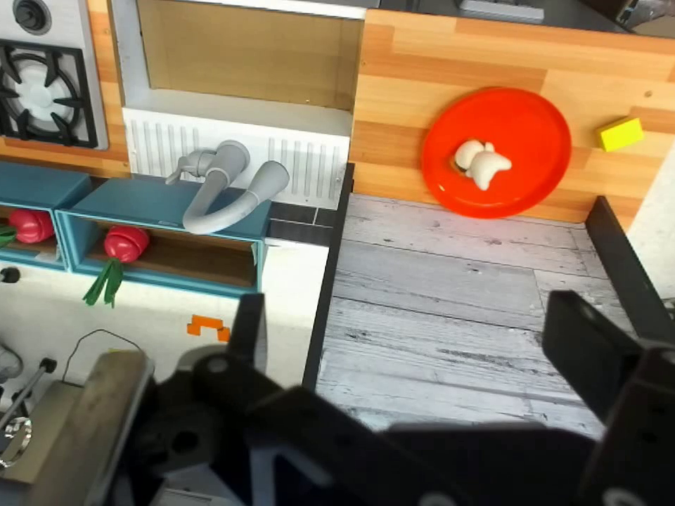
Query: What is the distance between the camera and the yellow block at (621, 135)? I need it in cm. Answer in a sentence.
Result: In camera coordinates, the yellow block at (621, 135) has a depth of 59.3 centimeters.
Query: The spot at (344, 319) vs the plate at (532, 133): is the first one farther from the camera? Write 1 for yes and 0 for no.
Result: 0
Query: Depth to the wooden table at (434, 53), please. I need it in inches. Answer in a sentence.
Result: The camera sees the wooden table at (434, 53) at a depth of 24.6 inches.
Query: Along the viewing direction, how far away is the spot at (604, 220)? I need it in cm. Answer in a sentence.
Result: The spot at (604, 220) lies at roughly 65.4 centimeters from the camera.
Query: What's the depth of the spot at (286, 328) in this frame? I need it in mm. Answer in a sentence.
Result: Seen from the camera, the spot at (286, 328) lies at a depth of 928 millimeters.
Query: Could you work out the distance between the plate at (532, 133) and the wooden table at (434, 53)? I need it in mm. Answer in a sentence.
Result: The Euclidean distance from the plate at (532, 133) to the wooden table at (434, 53) measures 159 millimeters.
